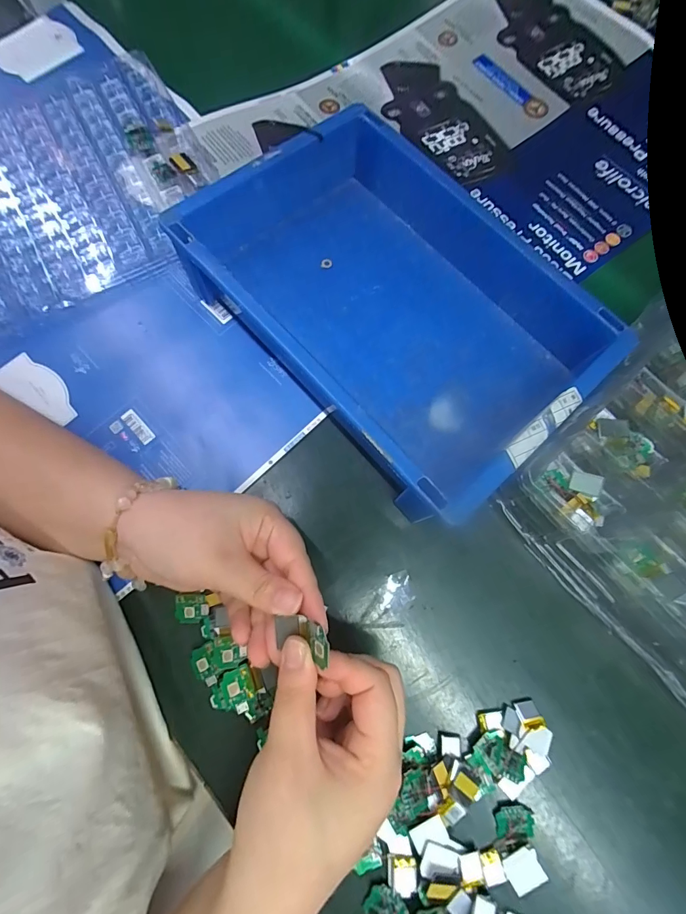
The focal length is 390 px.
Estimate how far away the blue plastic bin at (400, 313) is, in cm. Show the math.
Edges: (252, 162), (539, 446)
True size: about 32.5 cm
Size in the image = sqrt((539 - 252)^2 + (446 - 162)^2) = 404 px
Depth = focal length * true size / size in the image = 390 * 32.5 / 404 = 31.4 cm
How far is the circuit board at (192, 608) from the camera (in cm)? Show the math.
Edges: (175, 608), (209, 608)
True size: about 2.5 cm
Size in the image = 209 - 175 = 34 px
Depth = focal length * true size / size in the image = 390 * 2.5 / 34 = 28.7 cm
